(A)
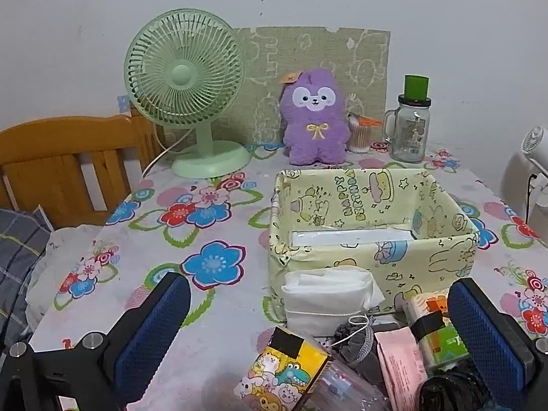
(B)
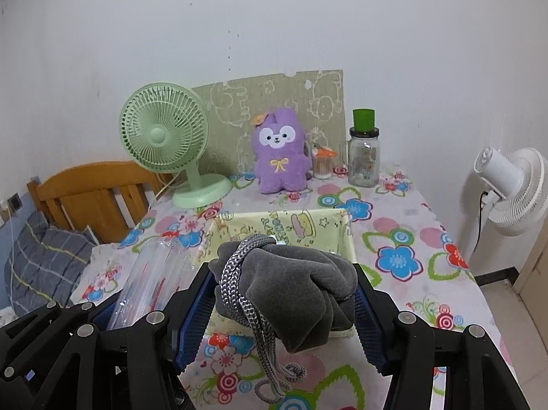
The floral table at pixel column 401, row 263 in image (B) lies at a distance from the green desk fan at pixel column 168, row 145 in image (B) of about 0.499 m.
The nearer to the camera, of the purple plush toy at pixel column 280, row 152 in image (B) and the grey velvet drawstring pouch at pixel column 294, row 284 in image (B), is the grey velvet drawstring pouch.
